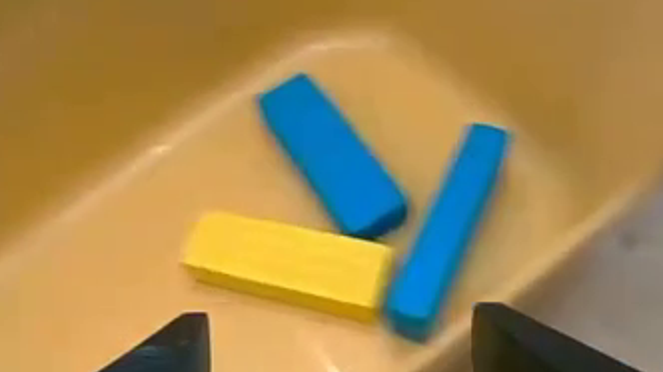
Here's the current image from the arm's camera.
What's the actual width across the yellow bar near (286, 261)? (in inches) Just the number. 1.1
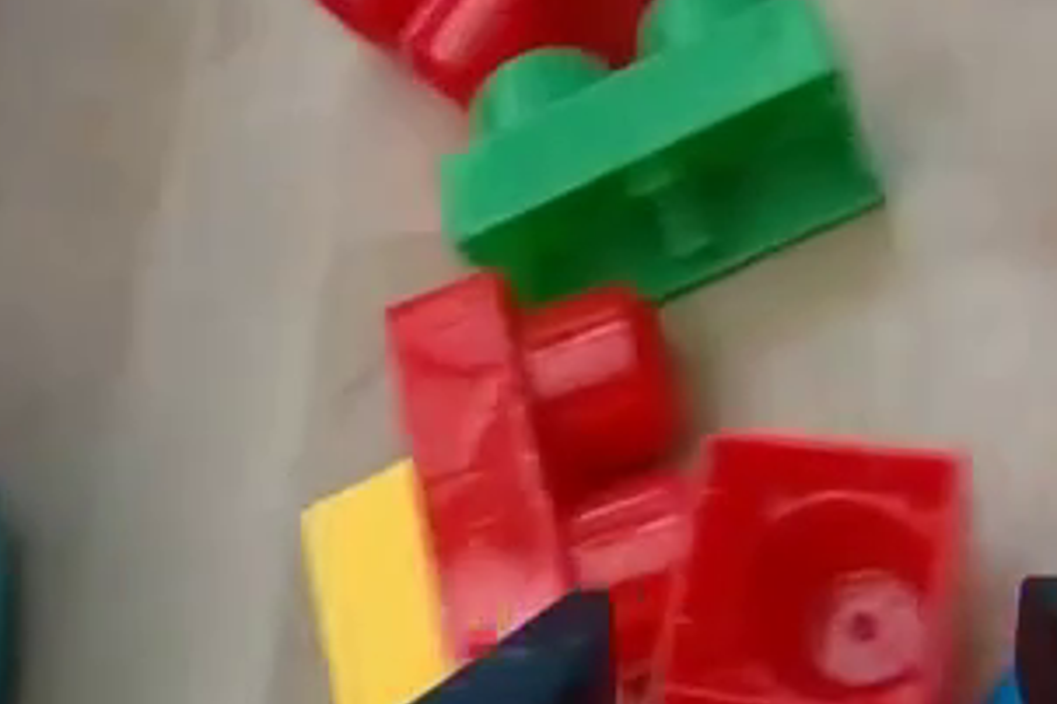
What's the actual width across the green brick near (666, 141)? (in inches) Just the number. 1.4
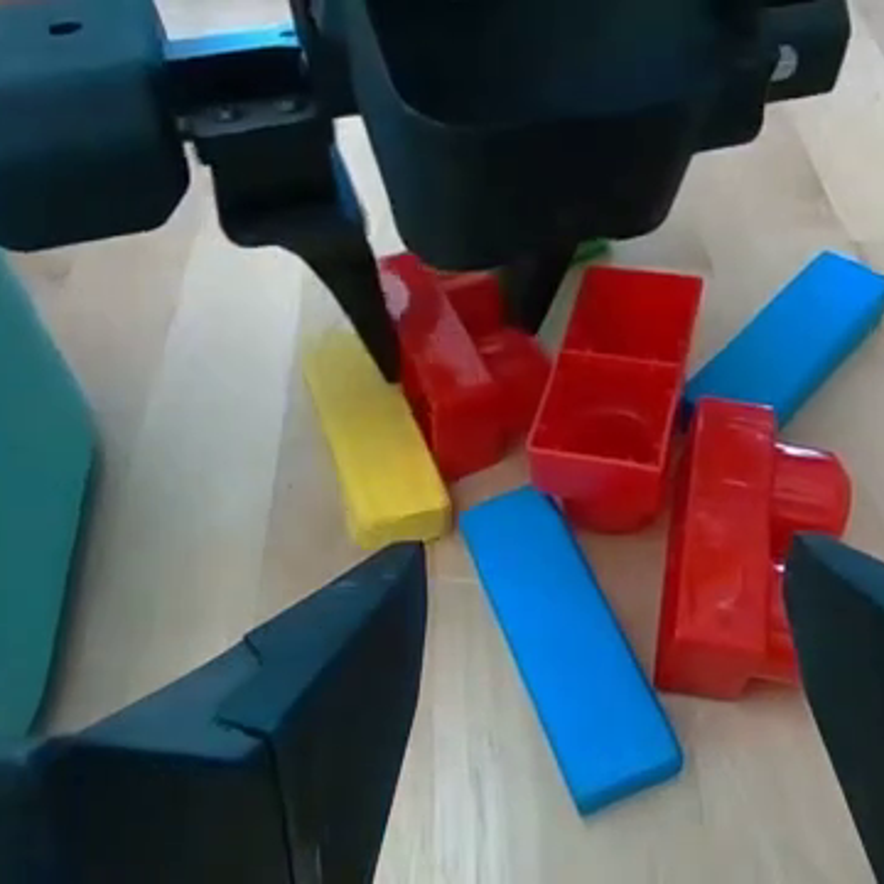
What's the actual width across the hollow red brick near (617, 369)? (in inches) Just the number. 1.2
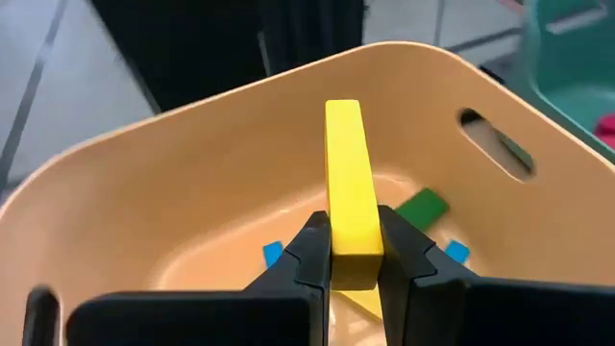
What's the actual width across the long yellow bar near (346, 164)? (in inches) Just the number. 0.6
